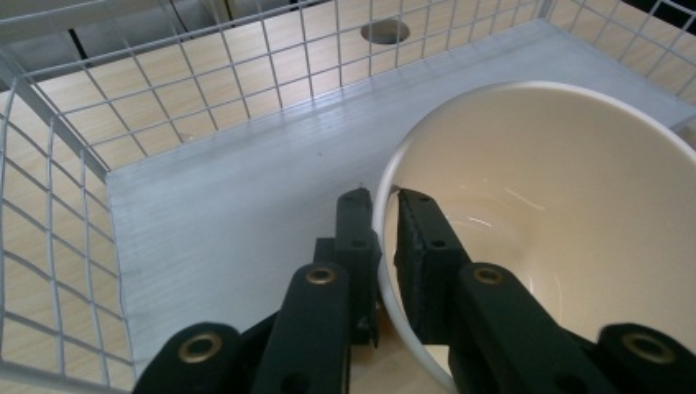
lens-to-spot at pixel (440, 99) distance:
27 cm
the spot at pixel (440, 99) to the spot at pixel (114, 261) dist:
25 cm
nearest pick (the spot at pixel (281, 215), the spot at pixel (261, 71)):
the spot at pixel (281, 215)
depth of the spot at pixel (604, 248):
16 cm
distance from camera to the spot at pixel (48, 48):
156 cm
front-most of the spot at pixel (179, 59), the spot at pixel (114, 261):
the spot at pixel (114, 261)
